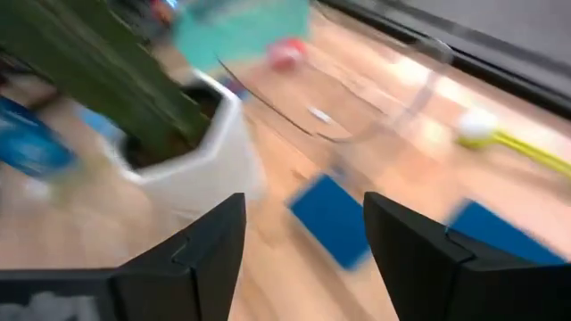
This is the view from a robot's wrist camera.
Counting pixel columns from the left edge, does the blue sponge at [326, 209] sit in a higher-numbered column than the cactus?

yes

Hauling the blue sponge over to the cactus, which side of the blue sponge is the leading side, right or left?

left

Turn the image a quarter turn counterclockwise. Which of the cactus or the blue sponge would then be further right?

the blue sponge

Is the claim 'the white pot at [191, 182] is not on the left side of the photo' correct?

no

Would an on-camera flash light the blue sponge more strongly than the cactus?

no

